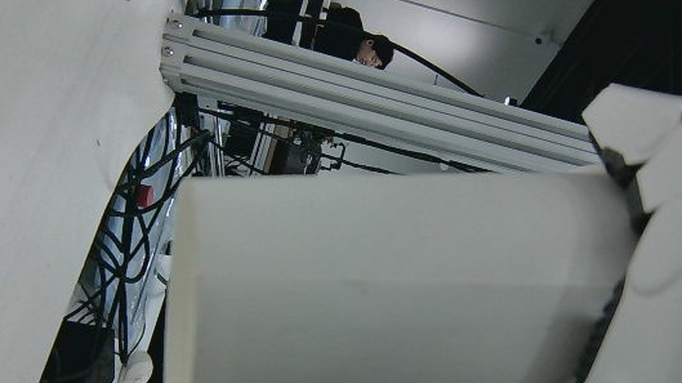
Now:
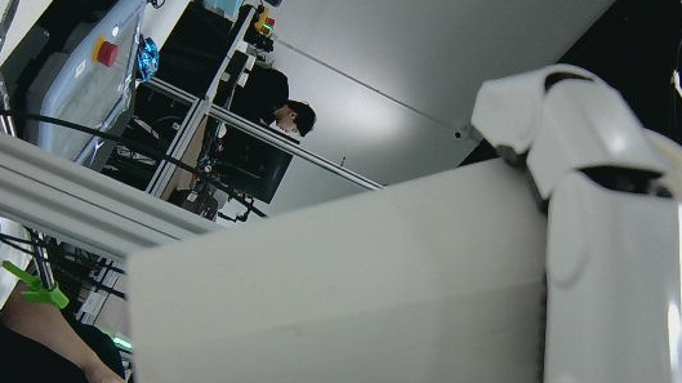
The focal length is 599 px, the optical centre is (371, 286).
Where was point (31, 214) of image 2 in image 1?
[259, 93]
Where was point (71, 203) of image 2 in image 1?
[289, 78]
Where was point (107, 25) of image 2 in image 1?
out of view
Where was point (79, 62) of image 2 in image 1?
out of view
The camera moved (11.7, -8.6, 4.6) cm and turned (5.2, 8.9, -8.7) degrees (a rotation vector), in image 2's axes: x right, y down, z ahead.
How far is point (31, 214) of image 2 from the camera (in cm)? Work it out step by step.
In image 1: (259, 93)
Lens distortion: small
Without the rotation = (259, 93) rotated by (-5.2, -8.9, 8.7) degrees = (191, 123)
Disparity in x = 191 − 31 = 160 px
Pixels from centre = 191 − 371 = -180 px
Depth = (focal length × move right − pixels from centre × move ahead) / disparity = (599 × 11.7 − (-180) × 4.6) / 160 = (7008.3 − (-828)) / 160 = 7836.3 / 160 = 49.0 cm
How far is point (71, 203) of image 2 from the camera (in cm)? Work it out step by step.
In image 1: (289, 78)
Lens distortion: small
Without the rotation = (289, 78) rotated by (-5.2, -8.9, 8.7) degrees = (224, 115)
Disparity in x = 224 − 71 = 153 px
Pixels from centre = 224 − 371 = -147 px
Depth = (focal length × move right − pixels from centre × move ahead) / disparity = (599 × 11.7 − (-147) × 4.6) / 153 = (7008.3 − (-676.2)) / 153 = 7684.5 / 153 = 50.2 cm
